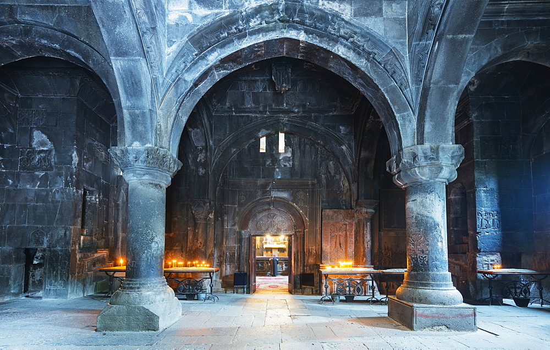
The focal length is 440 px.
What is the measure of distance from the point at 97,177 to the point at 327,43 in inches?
249

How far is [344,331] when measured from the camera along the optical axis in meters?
5.88

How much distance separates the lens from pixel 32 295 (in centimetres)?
907

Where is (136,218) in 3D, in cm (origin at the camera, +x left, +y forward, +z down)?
(194, 611, 62)

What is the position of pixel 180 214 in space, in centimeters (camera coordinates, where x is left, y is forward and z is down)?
(257, 1190, 108)

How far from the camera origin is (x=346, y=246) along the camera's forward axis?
37.6ft

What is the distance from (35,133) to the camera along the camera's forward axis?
921 centimetres

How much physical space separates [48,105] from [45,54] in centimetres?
259

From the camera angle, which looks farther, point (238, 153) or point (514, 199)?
point (238, 153)

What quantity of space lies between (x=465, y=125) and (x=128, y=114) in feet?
23.3

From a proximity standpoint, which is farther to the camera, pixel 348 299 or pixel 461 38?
pixel 348 299

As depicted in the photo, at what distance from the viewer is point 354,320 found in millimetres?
6699

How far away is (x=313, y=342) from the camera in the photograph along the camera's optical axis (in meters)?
5.22

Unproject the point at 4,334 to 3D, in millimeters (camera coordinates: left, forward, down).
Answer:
(3434, 5535, 2029)

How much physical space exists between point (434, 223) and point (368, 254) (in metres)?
4.89

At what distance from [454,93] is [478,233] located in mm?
3921

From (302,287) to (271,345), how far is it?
6.63 metres

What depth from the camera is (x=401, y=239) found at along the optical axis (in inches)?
454

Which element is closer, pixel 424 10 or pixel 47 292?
pixel 424 10

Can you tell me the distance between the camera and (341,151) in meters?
11.5

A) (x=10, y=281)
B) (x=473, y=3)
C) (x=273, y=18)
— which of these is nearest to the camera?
(x=473, y=3)

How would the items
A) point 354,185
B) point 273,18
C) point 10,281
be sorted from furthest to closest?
point 354,185
point 10,281
point 273,18

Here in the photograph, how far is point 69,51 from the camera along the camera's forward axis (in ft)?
21.2
